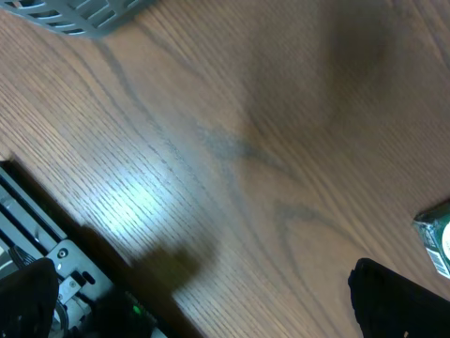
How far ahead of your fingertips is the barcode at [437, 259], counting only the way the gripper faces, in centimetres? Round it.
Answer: 16 cm ahead.
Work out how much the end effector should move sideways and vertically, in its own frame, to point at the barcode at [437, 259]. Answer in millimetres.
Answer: You'd move 232 mm to the right and 138 mm down.
